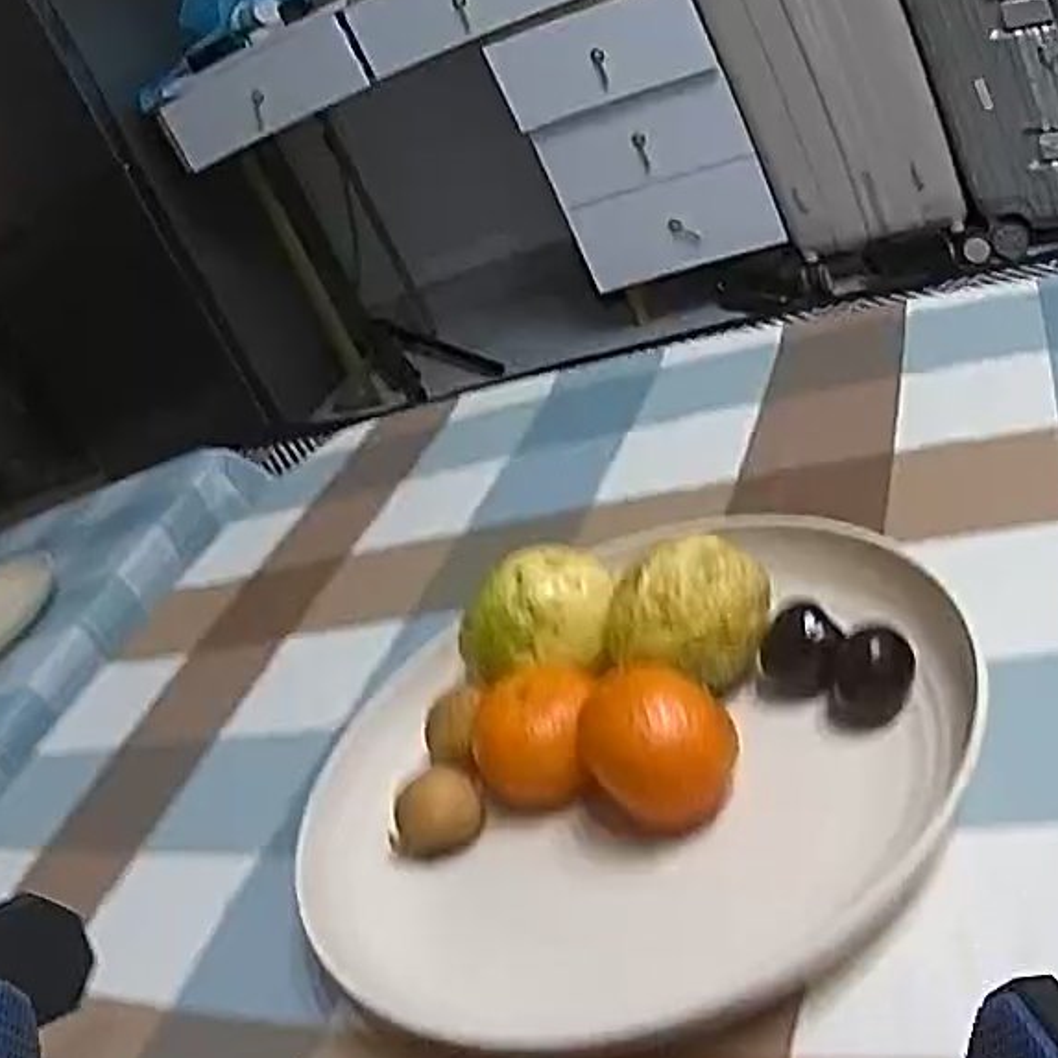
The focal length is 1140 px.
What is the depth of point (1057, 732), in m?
0.28
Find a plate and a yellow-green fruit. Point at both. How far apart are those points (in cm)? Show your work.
Plate: pixel (4, 602), depth ~ 105.8 cm
Yellow-green fruit: pixel (691, 602), depth ~ 33.0 cm
Offset across the image ~ 55.7 cm
Depth offset = 105.8 - 33.0 = 72.8 cm
Distance = sqrt(offset across the image**2 + depth offset**2) = sqrt(55.7**2 + 72.8**2) = 91.7 cm
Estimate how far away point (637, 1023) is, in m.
0.24
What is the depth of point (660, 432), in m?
0.54
